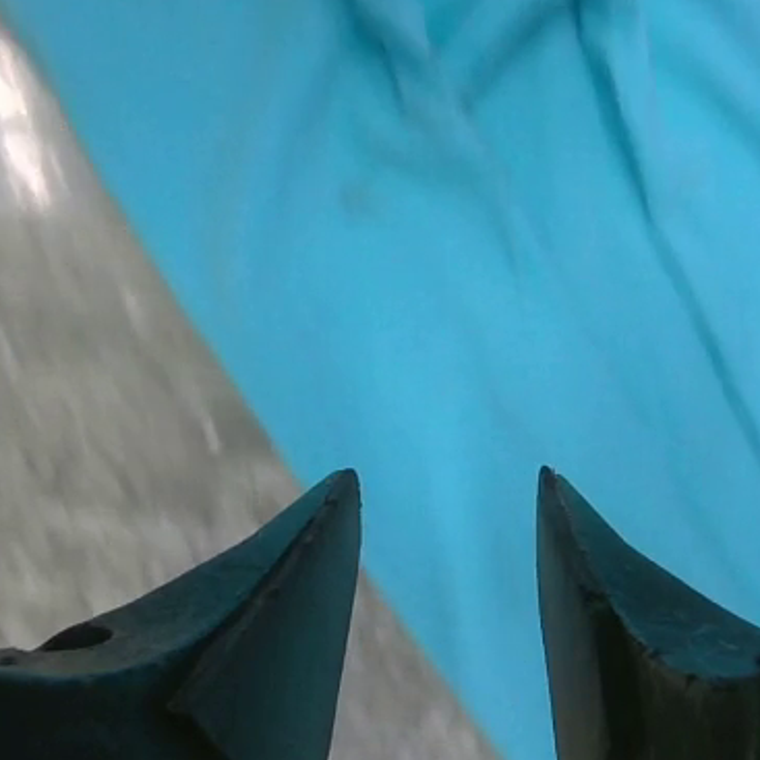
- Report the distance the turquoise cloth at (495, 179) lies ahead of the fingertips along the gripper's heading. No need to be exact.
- Approx. 14cm.
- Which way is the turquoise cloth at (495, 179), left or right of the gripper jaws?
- Right.
